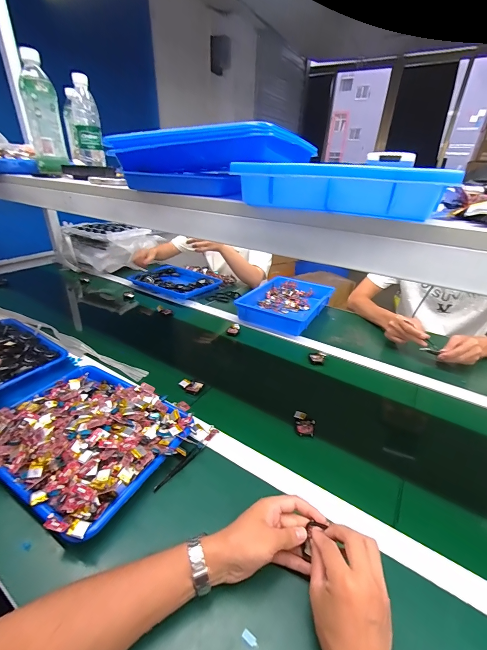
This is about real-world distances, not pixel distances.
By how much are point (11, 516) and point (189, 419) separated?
0.35m

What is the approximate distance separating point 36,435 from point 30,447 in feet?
0.07

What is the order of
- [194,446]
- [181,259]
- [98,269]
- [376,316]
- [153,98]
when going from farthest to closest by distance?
[153,98], [181,259], [98,269], [376,316], [194,446]

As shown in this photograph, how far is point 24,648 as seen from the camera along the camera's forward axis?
0.871 feet

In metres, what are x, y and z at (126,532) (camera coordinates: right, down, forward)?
(-0.169, 0.298, 0.426)

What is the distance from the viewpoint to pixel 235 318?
102.0cm

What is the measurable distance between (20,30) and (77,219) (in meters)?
0.62

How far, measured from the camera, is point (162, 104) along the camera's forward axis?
223.7 cm

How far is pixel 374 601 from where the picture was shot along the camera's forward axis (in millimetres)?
288

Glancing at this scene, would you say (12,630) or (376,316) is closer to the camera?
(12,630)

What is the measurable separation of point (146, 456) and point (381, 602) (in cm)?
34.3

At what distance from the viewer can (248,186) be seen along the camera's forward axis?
1.085 ft

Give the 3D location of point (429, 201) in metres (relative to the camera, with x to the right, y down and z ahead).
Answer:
(0.168, -0.111, 0.268)

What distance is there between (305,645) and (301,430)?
0.30 metres

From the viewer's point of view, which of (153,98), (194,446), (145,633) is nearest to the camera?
(145,633)

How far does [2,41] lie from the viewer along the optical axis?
3.107 ft

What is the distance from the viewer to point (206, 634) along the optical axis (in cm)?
32.6

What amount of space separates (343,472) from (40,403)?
1.850 ft

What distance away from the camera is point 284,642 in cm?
31.9

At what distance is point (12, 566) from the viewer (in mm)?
540

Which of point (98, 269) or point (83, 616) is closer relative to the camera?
point (83, 616)

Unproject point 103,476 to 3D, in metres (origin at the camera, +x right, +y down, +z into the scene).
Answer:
(-0.199, 0.215, 0.421)

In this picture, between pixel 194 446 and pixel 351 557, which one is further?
pixel 194 446
